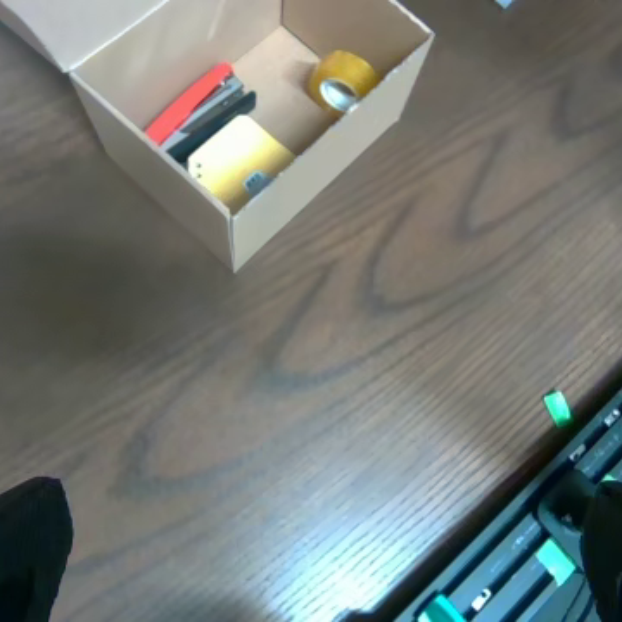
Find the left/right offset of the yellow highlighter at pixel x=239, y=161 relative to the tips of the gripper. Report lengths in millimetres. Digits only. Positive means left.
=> 63
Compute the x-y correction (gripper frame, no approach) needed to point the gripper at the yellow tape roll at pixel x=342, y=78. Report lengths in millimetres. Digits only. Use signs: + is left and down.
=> [-15, -45]
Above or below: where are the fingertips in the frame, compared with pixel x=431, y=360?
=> below
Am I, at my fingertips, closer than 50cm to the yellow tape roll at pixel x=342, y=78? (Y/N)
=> Y
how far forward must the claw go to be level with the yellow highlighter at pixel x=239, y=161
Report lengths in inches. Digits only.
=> 14.1
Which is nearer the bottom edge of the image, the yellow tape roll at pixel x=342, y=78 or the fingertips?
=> the fingertips
